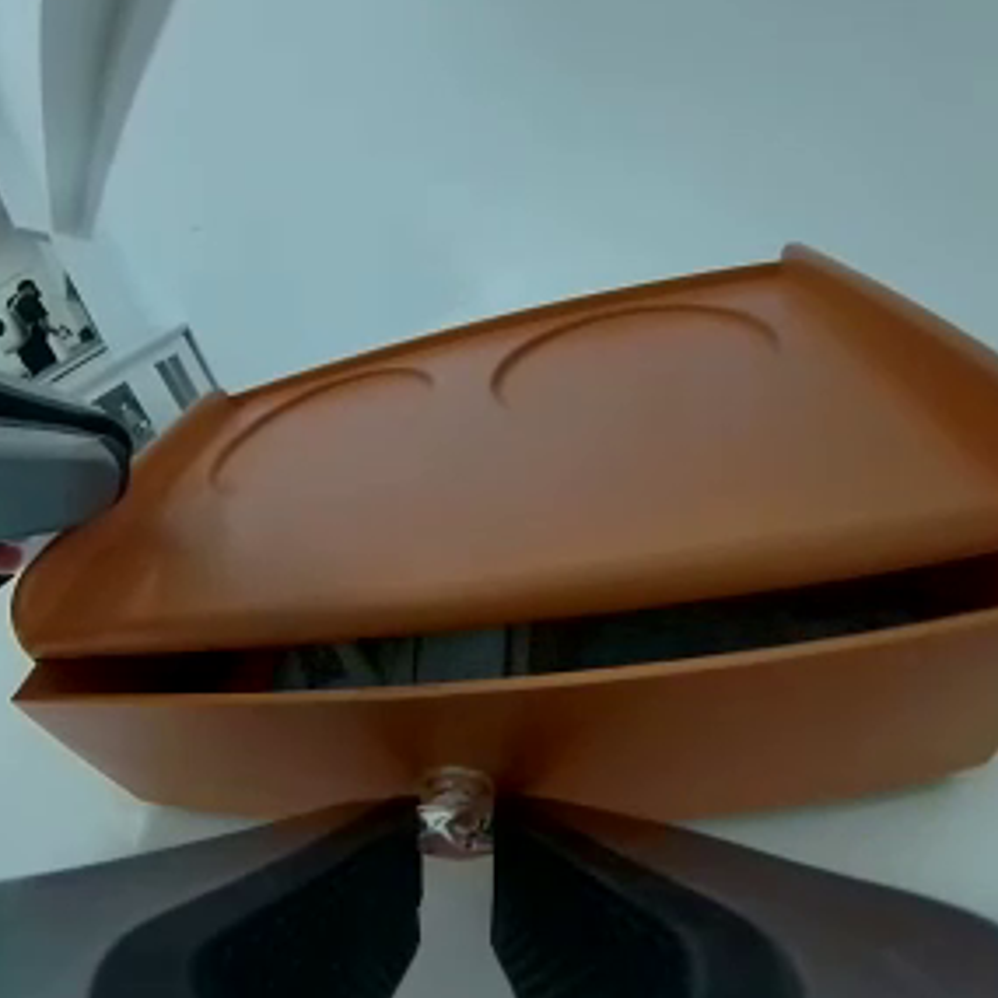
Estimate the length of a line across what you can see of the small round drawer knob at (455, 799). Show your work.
Physical size: about 1.8 cm
Edge pixels: (455, 768), (455, 856)
Size in the image = 856 - 768 = 88 px
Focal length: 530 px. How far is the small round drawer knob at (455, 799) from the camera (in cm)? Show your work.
Depth = focal length * physical size / size in the image = 530 * 1.8 / 88 = 10.8 cm
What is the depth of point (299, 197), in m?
0.683
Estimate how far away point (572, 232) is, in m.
0.413
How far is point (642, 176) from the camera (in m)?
0.335
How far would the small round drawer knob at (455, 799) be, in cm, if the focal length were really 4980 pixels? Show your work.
Depth = focal length * physical size / size in the image = 4980 * 1.8 / 88 = 101.9 cm
